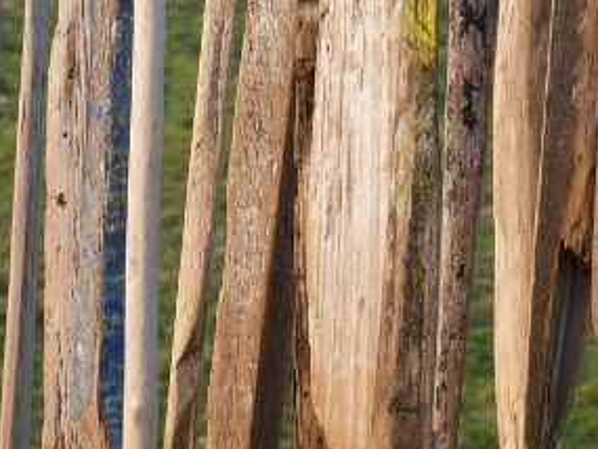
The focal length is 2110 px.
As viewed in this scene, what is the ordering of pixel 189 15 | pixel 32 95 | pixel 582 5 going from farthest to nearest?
pixel 189 15 > pixel 32 95 > pixel 582 5

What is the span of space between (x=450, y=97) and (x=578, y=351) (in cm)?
26

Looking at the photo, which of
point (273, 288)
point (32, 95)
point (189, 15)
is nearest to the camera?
point (273, 288)

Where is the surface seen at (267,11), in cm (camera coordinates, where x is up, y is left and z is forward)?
(20, 3, 201)

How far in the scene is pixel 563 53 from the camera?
68.6 inches

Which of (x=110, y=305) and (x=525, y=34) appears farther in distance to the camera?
(x=110, y=305)

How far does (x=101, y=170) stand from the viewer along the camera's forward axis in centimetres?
237

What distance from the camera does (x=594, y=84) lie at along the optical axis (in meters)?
1.74

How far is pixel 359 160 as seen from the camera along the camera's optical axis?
75.1 inches

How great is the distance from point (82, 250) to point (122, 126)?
0.15 metres

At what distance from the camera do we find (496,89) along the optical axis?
5.83ft

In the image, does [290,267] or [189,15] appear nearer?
[290,267]

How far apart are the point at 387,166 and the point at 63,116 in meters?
0.66

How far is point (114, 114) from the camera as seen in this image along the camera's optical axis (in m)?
2.35

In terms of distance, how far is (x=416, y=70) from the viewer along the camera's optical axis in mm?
1867

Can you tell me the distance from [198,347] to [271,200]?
0.23m

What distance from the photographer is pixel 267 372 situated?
208 centimetres

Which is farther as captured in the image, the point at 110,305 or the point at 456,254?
the point at 110,305

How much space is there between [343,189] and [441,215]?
93mm

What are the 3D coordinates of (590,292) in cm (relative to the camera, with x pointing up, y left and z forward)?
(-6, -25, 180)

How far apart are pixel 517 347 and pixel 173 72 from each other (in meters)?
9.98

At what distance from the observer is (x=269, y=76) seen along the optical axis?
2.01m

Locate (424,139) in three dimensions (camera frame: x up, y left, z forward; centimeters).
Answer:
(7, -11, 187)
